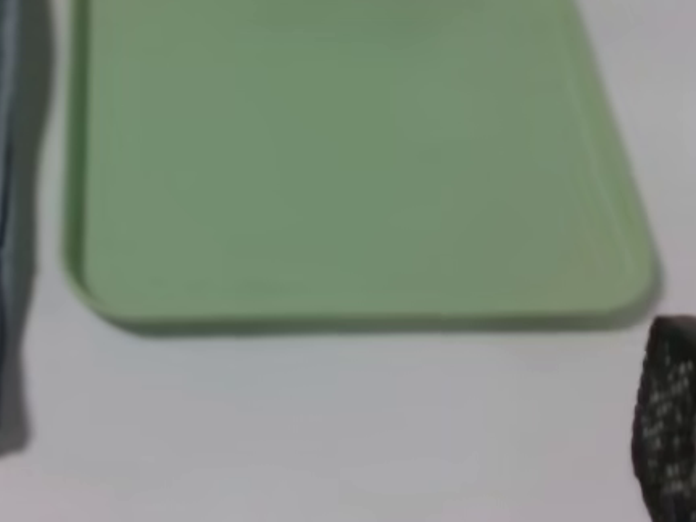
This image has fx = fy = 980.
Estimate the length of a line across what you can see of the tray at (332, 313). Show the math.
True span ≈ 26.8 cm
Edge pixels: (76, 45), (590, 45)
Apparent span = 590 − 76 = 514 px
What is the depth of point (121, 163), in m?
0.46
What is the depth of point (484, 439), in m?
0.41
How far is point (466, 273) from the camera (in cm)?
44.6
